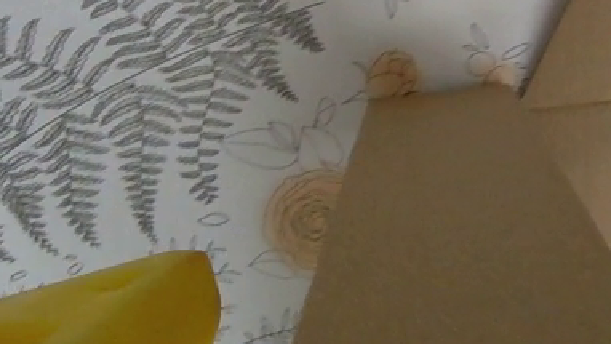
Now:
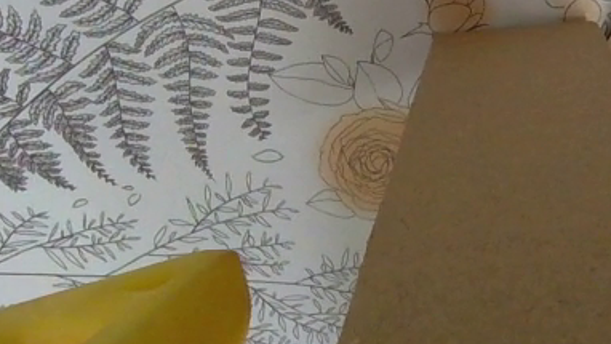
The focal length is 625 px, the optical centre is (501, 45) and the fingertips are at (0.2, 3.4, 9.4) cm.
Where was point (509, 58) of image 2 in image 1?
[438, 114]
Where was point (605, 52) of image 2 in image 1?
[518, 106]
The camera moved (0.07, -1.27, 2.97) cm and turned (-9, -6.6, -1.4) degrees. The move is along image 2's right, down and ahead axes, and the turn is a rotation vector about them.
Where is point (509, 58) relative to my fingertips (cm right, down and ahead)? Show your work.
In image 1: (438, 114)
Lens distortion: small
With the camera's turn undone = (438, 114) rotated by (9, 6.6, 1.4) degrees = (510, 15)
Shift in y = 15 - 58 = -43 px
Pixels from centre = 15 - 45 = -30 px
Depth = (focal length * move down - pixels from centre * move ahead) / shift = (625 * (-1.27) - (-30) * 2.97) / (-43) = (-793.75 - (-89.1)) / (-43) = -704.65 / (-43) = 16.4 cm
Right of the camera = (x - centre x) * depth / focal length = (509 - 501) * 16.4 / 625 = 0.2 cm
Down from the camera = (y - centre y) * depth / focal length = (58 - 45) * 16.4 / 625 = 0.3 cm
From the fingertips = (right, down, depth) - fingertips = (0.2, 0.3, 16.4) - (0.2, 3.4, 9.4) = (0.0, -3.1, 7.0) cm
Would the fingertips close on that exact spot? no
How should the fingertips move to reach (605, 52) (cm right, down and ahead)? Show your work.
In image 1: (518, 106)
Lens distortion: small
With the camera's turn undone = (518, 106) rotated by (9, 6.6, 1.4) degrees = (590, 9)
Shift in y = 9 - 52 = -43 px
Pixels from centre = 9 - 45 = -36 px
Depth = (focal length * move down - pixels from centre * move ahead) / shift = (625 * (-1.27) - (-36) * 2.97) / (-43) = (-793.75 - (-106.92)) / (-43) = -686.83 / (-43) = 16.0 cm
Right of the camera = (x - centre x) * depth / focal length = (605 - 501) * 16.0 / 625 = 2.7 cm
Down from the camera = (y - centre y) * depth / focal length = (52 - 45) * 16.0 / 625 = 0.2 cm
From the fingertips = (right, down, depth) - fingertips = (2.7, 0.2, 16.0) - (0.2, 3.4, 9.4) = (2.5, -3.2, 6.6) cm
Would the fingertips close on that exact spot? no
